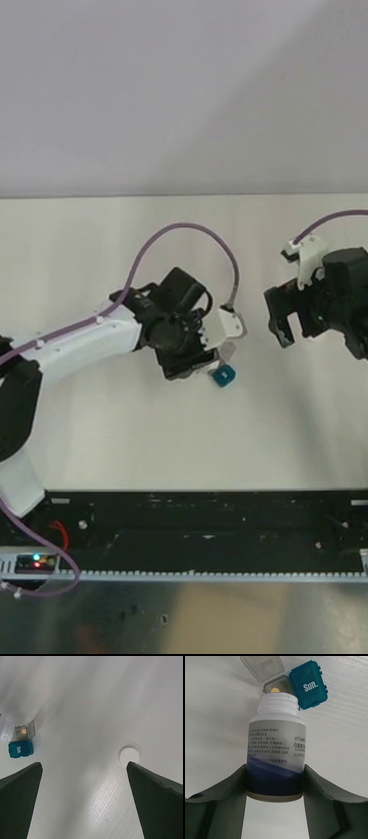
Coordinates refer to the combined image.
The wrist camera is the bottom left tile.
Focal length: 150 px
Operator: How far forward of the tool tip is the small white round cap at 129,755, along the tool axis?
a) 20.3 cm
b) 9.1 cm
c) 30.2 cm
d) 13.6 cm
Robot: b
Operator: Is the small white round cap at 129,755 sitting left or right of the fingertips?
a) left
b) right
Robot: b
